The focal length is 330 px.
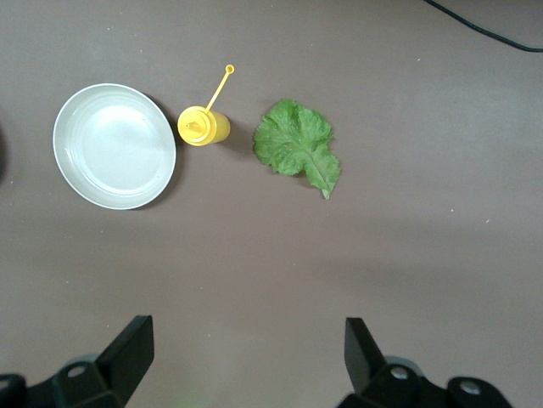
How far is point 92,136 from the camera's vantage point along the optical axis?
53.4cm

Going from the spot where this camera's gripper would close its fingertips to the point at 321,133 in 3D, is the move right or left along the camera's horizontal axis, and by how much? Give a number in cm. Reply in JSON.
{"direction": "right", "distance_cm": 8.4}

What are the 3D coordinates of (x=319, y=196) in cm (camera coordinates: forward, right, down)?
(55.4, 7.7, -1.4)

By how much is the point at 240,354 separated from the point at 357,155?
425mm

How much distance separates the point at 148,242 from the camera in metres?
0.578

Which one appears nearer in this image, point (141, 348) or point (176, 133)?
point (141, 348)

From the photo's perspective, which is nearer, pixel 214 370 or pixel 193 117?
pixel 193 117

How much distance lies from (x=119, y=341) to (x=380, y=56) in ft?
1.713

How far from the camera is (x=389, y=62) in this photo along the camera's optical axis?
50.5cm

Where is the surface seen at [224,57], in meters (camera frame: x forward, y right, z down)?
(0.510, -0.077, -0.230)

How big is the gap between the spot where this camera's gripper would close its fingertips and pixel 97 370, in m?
0.073

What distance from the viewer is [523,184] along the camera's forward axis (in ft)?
1.768

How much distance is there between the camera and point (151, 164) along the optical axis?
0.542 m

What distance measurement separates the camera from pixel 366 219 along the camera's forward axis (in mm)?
559

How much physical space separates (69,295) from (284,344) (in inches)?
16.22

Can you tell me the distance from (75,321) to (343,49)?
67.7cm

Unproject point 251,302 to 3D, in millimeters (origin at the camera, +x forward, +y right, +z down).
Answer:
(598, -40, 176)

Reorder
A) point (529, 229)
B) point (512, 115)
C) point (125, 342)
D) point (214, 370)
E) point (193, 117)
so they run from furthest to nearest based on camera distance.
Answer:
point (214, 370) > point (529, 229) > point (512, 115) > point (193, 117) > point (125, 342)

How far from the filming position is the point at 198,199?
0.559m

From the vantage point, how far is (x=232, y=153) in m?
0.542

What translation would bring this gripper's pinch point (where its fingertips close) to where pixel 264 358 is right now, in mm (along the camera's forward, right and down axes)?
(459, -7, 231)

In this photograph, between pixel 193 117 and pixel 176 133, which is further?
pixel 176 133

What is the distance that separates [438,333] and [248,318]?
1.154 feet

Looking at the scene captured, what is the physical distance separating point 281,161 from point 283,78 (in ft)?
0.422

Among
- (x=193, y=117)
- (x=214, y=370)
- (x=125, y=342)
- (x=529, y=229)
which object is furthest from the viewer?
(x=214, y=370)

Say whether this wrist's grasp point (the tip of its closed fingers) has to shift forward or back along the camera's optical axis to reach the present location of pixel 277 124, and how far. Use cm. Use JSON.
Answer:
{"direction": "forward", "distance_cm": 35.5}

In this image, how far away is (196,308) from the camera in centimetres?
60.4
